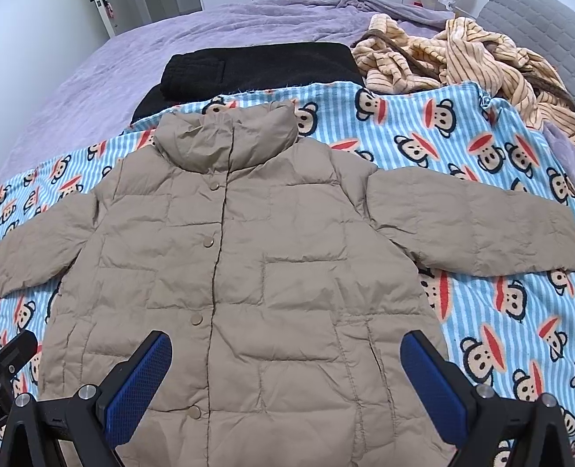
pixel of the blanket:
512,308
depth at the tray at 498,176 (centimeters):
No tray in this image
